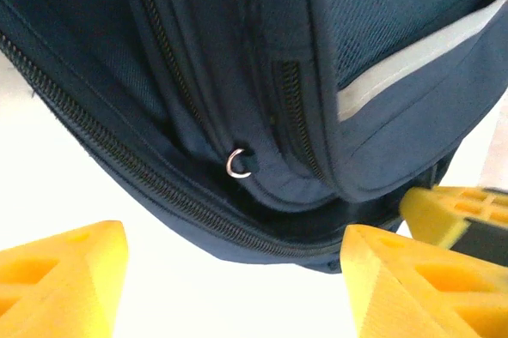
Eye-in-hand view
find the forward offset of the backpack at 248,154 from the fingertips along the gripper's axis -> about 2.9 cm
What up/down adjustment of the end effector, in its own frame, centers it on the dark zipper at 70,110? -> up: 4.0 cm
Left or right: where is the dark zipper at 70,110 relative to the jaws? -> left
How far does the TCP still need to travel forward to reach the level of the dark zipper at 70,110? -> about 1.2 cm
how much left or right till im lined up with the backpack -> right: 0.4 cm
